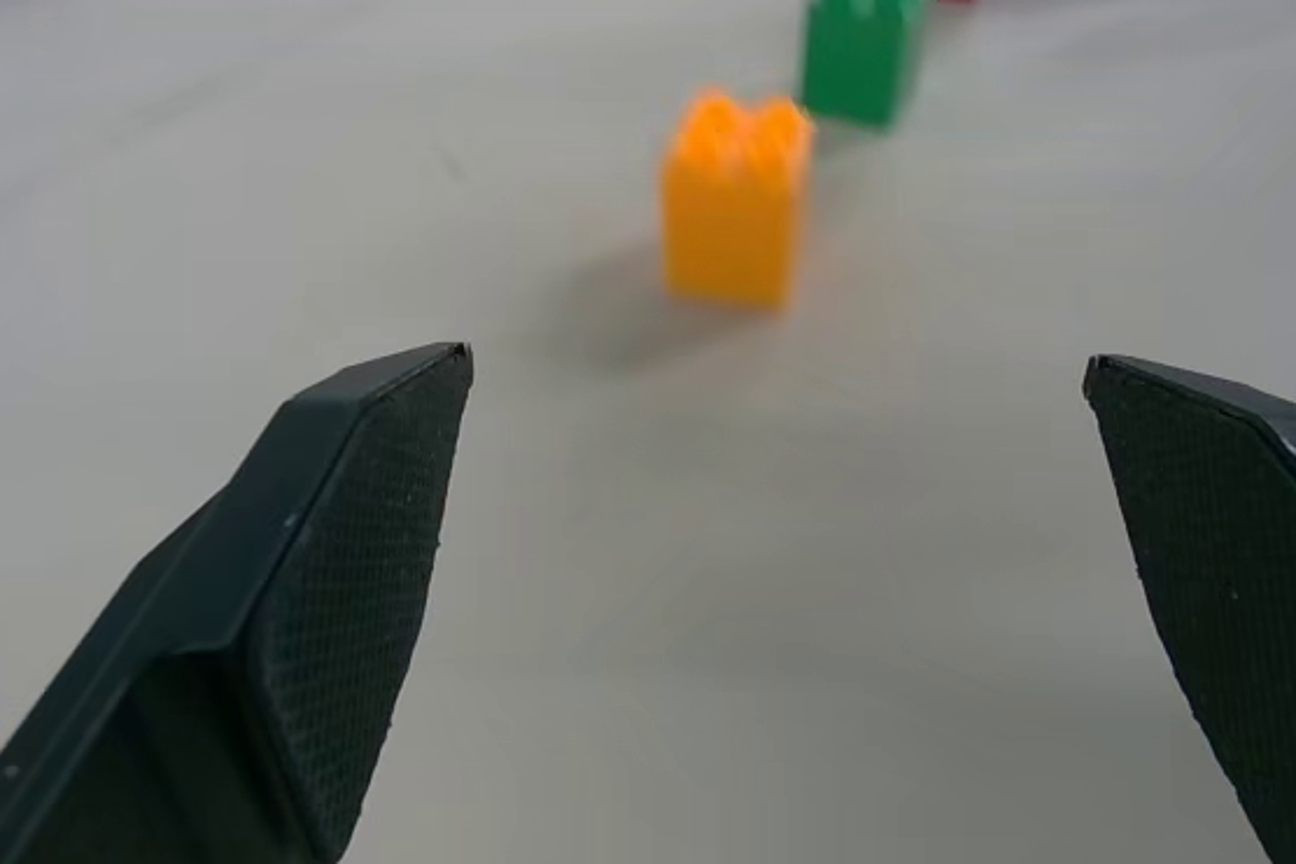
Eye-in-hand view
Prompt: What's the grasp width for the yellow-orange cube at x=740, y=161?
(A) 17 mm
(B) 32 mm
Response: (B) 32 mm

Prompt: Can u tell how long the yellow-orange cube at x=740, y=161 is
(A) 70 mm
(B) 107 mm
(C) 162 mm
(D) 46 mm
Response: (D) 46 mm

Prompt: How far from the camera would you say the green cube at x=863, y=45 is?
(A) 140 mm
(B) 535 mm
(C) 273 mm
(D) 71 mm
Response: (C) 273 mm

